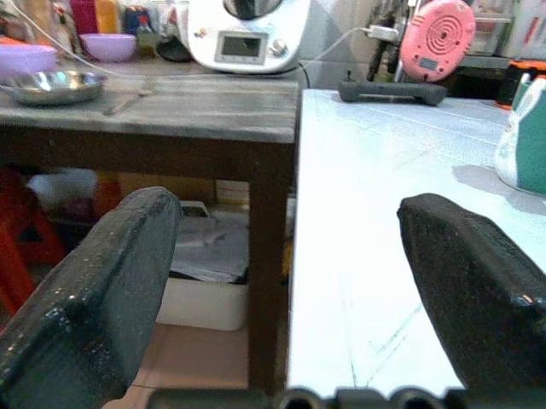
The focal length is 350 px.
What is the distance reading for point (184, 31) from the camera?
993 mm

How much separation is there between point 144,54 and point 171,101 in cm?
55.8

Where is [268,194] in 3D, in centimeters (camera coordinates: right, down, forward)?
(-0.6, -0.7, 54.6)

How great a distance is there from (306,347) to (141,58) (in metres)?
1.075

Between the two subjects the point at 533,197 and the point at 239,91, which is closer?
the point at 533,197

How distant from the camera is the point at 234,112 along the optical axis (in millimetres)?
548

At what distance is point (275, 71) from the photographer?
810mm

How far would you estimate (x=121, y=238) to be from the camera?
6.9 centimetres

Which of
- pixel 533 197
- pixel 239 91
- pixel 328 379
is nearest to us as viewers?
pixel 328 379

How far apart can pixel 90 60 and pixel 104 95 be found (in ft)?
1.458

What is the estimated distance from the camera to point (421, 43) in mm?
663

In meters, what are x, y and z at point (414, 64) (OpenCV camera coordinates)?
(0.279, -0.266, 0.680)

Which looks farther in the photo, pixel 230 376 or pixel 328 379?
pixel 230 376

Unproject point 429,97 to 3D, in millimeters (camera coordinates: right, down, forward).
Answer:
(294, -190, 646)

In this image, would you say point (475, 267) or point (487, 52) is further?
point (487, 52)

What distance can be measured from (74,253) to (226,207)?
105.7cm

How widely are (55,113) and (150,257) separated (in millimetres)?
539

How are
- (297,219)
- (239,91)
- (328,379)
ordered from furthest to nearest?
(239,91) > (297,219) > (328,379)

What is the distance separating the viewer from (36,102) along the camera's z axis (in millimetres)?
522

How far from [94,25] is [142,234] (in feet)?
3.835

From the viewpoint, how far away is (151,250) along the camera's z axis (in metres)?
0.079

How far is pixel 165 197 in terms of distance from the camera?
3.54 inches

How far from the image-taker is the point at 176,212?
0.323 ft
